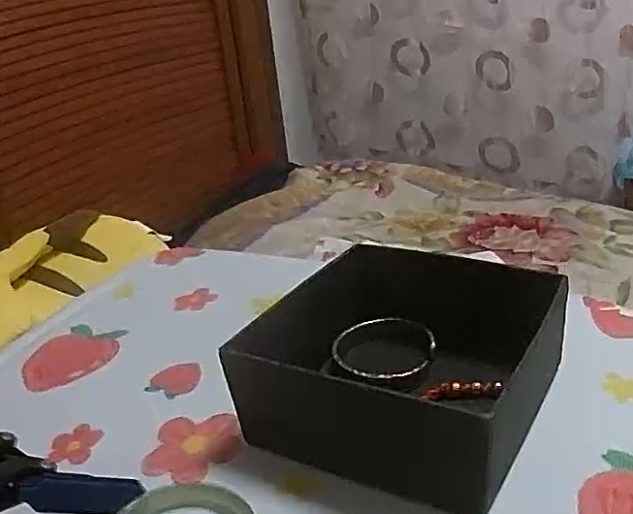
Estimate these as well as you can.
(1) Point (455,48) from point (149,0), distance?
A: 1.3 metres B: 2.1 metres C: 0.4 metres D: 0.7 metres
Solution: A: 1.3 metres
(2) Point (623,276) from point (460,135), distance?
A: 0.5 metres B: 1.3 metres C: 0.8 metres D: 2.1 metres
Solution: B: 1.3 metres
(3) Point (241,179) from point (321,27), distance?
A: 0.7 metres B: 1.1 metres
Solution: B: 1.1 metres
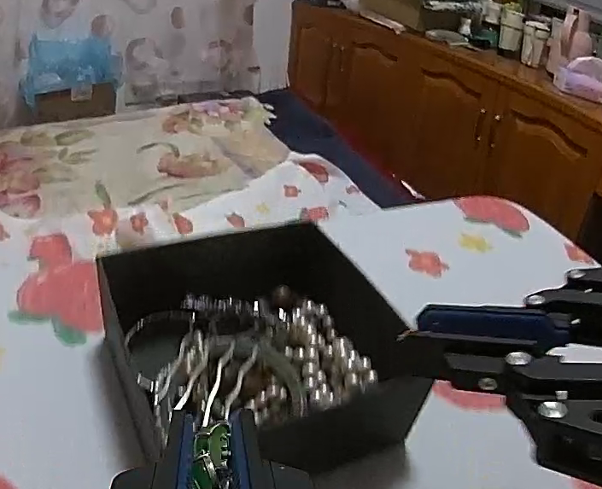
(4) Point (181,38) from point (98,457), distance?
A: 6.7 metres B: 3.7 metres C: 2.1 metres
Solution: C: 2.1 metres
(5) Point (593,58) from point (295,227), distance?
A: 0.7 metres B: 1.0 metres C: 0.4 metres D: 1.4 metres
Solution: D: 1.4 metres
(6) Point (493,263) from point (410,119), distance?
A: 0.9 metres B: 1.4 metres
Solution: B: 1.4 metres
